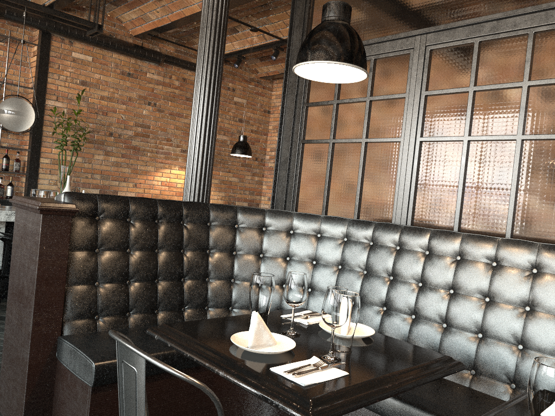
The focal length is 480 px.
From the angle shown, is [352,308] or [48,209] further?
[48,209]

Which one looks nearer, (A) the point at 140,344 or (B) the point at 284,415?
(A) the point at 140,344

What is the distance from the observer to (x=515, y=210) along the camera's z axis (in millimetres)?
2705

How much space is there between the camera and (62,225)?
2334 millimetres

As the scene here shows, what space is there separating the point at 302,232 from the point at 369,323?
0.72 metres

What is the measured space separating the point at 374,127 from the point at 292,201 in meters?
0.94

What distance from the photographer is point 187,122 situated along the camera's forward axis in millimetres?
8027

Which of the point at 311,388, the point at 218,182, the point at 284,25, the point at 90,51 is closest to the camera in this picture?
the point at 311,388

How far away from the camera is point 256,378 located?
1.43 meters

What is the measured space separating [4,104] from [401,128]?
3.82 metres

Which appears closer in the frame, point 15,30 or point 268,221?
point 268,221

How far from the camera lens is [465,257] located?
95.5 inches

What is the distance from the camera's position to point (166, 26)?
21.7 ft

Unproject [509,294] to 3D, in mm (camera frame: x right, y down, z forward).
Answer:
(1074, 402, 2222)

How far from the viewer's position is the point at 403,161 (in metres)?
3.22

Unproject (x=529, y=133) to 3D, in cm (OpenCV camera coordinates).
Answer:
(140, -41, 267)

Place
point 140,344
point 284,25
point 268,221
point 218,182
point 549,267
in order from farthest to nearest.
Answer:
point 218,182 > point 284,25 > point 268,221 > point 140,344 > point 549,267

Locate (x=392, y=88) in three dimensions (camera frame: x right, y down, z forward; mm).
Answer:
(802, -832, 3345)

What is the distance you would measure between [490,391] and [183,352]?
1.42m

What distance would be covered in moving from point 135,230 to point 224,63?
6326 mm

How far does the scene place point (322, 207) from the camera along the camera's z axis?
3.72 meters

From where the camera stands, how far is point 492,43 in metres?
2.86

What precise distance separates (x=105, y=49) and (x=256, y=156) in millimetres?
3336
